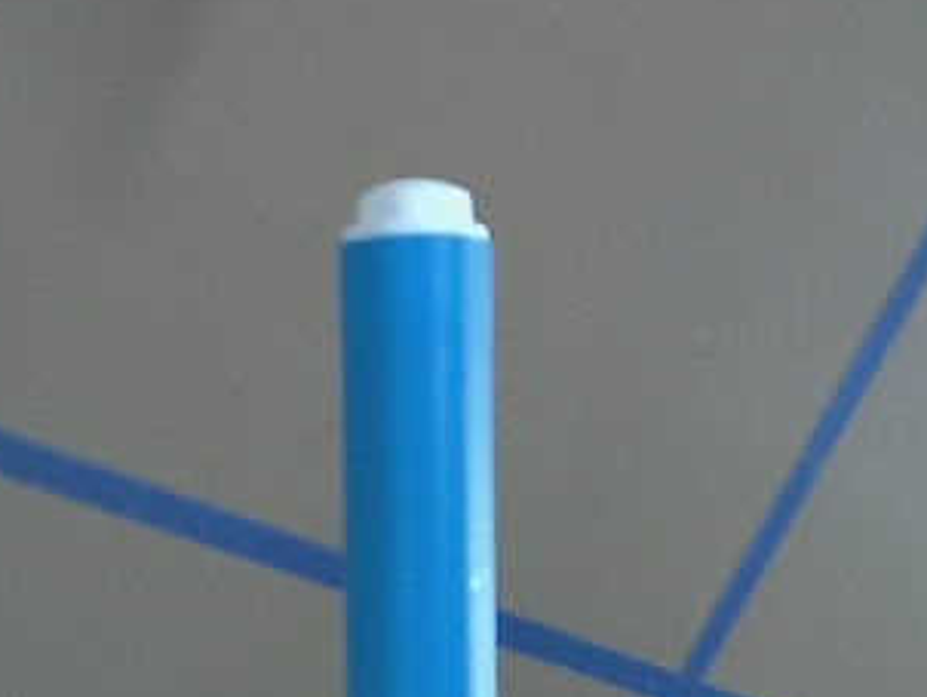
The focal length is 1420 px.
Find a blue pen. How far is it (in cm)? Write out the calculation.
Pixel: (415, 262)
Edges: (348, 632), (493, 630)
Span in pixels = √((493 − 348)² + (632 − 630)²) = 145 px
True span ≈ 1.3 cm
Depth = focal length × true span / span in pixels = 1420 × 1.3 / 145 = 12.7 cm
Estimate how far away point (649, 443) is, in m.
0.378
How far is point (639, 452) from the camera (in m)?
0.378
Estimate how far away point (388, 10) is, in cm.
31.9
